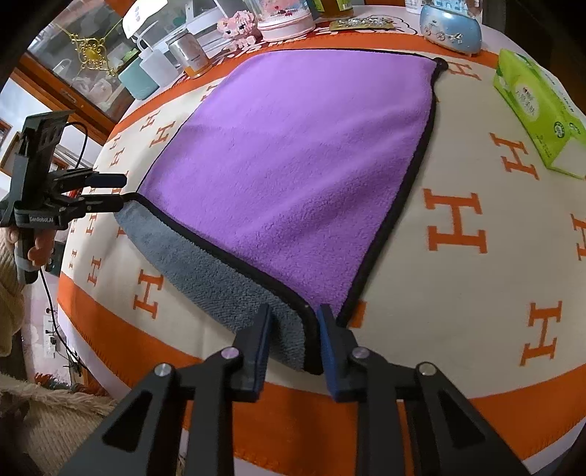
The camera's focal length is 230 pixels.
1. Tell me how far into the scene the surface at [370, 191] sits, measured from the camera.
Options: 140 mm | 77 mm
140 mm
2. depth from camera for the surface at [217, 148]
Options: 201 mm | 130 mm
201 mm
3. Figure out whether the surface at [406, 216] or the surface at [190, 106] is nearer the camera.
Options: the surface at [190, 106] | the surface at [406, 216]
the surface at [406, 216]
4. Kindly provide the distance between the surface at [307, 226] and the surface at [217, 148].
Options: 135 mm | 69 mm
135 mm
5. The surface at [307, 226] is how far from the camera?
Options: 294 mm | 147 mm
147 mm
